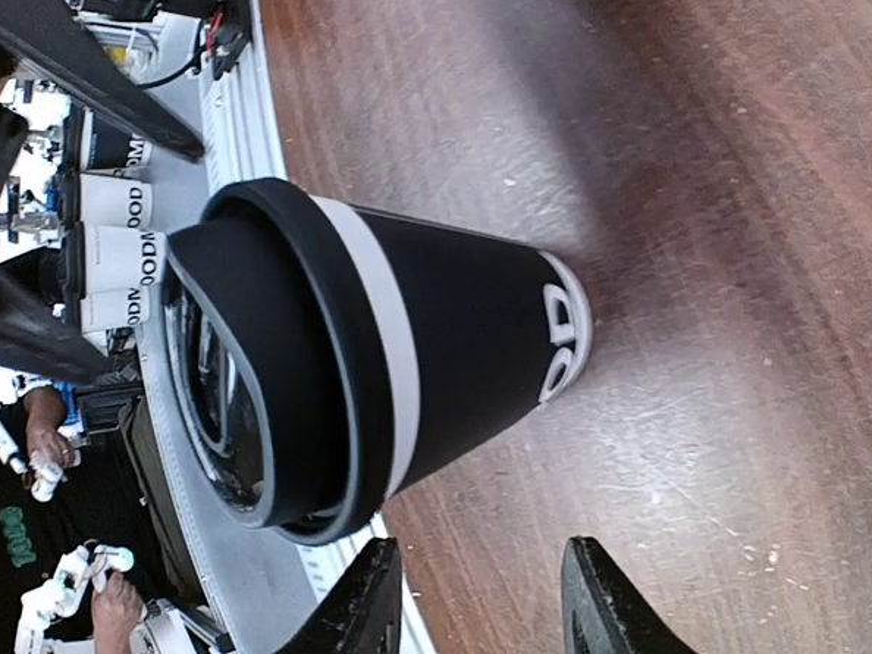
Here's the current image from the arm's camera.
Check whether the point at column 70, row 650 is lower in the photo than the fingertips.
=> yes
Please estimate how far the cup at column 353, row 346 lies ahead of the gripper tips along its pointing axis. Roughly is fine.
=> 0.01 m
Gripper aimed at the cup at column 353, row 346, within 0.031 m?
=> no
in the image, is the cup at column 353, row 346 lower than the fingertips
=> no
